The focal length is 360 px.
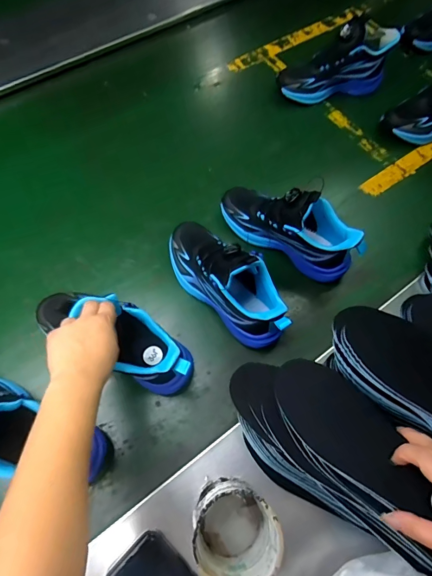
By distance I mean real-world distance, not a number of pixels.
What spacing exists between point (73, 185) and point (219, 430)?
506 millimetres

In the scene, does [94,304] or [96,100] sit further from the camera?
[96,100]

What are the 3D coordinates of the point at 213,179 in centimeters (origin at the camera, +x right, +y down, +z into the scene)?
(-0.4, -21.1, 70.0)

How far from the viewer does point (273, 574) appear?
0.319 m

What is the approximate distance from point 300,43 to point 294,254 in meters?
0.653

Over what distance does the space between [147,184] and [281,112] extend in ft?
1.092

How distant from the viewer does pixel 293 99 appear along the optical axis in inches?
29.77

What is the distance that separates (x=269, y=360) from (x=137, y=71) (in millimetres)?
724

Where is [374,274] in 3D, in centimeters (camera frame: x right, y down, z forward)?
(26.7, -2.3, 60.5)

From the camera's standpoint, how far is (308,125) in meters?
0.753

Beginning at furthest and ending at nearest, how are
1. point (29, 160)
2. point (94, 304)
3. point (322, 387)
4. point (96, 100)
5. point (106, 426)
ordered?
1. point (96, 100)
2. point (29, 160)
3. point (106, 426)
4. point (94, 304)
5. point (322, 387)

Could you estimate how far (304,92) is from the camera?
0.751 metres

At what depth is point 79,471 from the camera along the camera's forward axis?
0.273 m

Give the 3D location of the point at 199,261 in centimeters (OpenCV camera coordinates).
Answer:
(-2.5, -3.9, 53.0)

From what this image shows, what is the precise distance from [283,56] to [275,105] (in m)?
0.217

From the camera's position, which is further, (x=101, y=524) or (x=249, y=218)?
(x=249, y=218)

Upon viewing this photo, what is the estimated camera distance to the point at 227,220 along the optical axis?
621 mm

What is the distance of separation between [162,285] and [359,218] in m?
0.390

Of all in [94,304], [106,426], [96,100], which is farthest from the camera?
[96,100]

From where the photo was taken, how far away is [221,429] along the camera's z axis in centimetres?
49.5

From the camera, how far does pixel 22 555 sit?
8.64 inches

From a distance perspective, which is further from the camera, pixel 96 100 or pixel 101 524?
pixel 96 100

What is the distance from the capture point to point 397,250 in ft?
2.098
